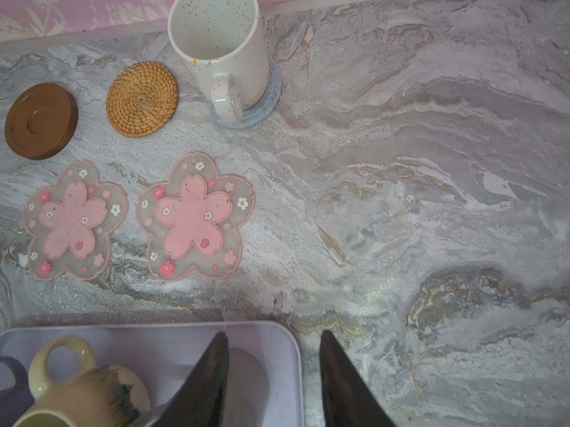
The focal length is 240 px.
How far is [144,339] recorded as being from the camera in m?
0.276

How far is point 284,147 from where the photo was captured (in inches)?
11.88

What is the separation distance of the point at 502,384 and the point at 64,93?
62.5cm

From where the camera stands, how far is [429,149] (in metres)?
0.287

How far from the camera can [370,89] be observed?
30.4cm

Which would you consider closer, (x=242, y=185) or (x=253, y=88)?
(x=253, y=88)

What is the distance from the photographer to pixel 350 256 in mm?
276

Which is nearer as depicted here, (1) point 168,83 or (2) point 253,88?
(2) point 253,88

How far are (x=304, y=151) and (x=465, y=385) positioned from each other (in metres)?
0.280

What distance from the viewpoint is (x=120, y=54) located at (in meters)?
0.346

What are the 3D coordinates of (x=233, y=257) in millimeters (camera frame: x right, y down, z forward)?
(-62, 49, 283)

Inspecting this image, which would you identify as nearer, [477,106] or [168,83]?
[477,106]

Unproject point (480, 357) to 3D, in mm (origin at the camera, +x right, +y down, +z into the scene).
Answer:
(192, 133, 252)

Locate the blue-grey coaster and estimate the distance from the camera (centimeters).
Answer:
[270, 103], 30.5 centimeters

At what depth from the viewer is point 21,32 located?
1.235 ft

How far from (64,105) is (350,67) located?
0.406m

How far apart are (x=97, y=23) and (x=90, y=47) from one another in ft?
0.165

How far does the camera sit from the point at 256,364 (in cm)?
26.0
